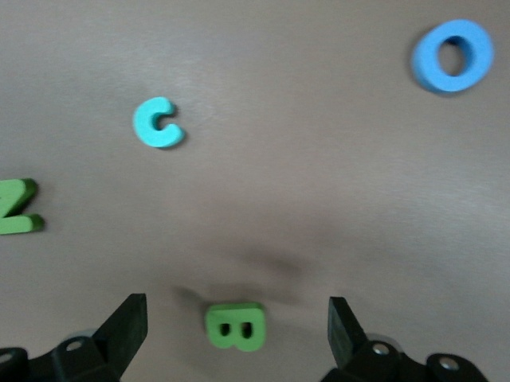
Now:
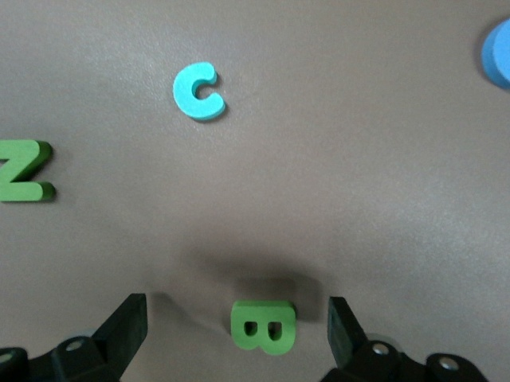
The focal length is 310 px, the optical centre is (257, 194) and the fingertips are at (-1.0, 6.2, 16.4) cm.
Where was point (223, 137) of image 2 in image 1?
[185, 160]
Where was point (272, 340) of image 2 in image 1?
[245, 338]
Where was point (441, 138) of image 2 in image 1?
[386, 142]
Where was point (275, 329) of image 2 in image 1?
[248, 328]
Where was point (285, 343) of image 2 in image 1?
[257, 340]
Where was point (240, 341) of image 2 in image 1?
[216, 341]
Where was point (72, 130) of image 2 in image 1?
[52, 166]
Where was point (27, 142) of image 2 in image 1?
[13, 181]
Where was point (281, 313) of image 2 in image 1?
[251, 314]
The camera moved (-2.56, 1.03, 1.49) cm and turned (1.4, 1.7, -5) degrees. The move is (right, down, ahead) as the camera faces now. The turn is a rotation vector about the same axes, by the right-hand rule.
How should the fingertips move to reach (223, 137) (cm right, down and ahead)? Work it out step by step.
In image 1: (185, 160)
Lens distortion: small
With the camera's turn undone = (185, 160) rotated by (-1.4, -1.7, 5) degrees = (178, 161)
Parallax in x = 178 - 223 = -45 px
Pixels from centre = 178 - 257 = -79 px
Depth = (focal length · move right - pixels from centre · move ahead) / parallax = (310 · (-2.56) - (-79) · 1.49) / (-45) = (-793.6 - (-117.71)) / (-45) = -675.89 / (-45) = 15.0 cm
Right of the camera = (x - centre x) · depth / focal length = (223 - 257) · 15.0 / 310 = -1.6 cm
Down from the camera = (y - centre y) · depth / focal length = (137 - 194) · 15.0 / 310 = -2.8 cm
Offset = (right, down, depth) - fingertips = (-1.6, -2.8, 15.0) - (-1.0, 6.2, 16.4) = (-0.6, -9.0, -1.4) cm
Is that point where the fingertips would close? no
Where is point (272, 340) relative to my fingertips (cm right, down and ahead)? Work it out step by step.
In image 1: (245, 338)
Lens distortion: small
With the camera's turn undone = (245, 338) rotated by (-1.4, -1.7, 5) degrees = (223, 346)
Parallax in x = 223 - 272 = -49 px
Pixels from centre = 223 - 257 = -34 px
Depth = (focal length · move right - pixels from centre · move ahead) / parallax = (310 · (-2.56) - (-34) · 1.49) / (-49) = (-793.6 - (-50.66)) / (-49) = -742.94 / (-49) = 15.2 cm
Right of the camera = (x - centre x) · depth / focal length = (272 - 257) · 15.2 / 310 = 0.7 cm
Down from the camera = (y - centre y) · depth / focal length = (340 - 194) · 15.2 / 310 = 7.2 cm
Offset = (right, down, depth) - fingertips = (0.7, 7.2, 15.2) - (-1.0, 6.2, 16.4) = (1.7, 1.0, -1.2) cm
Is that point where the fingertips would close? yes
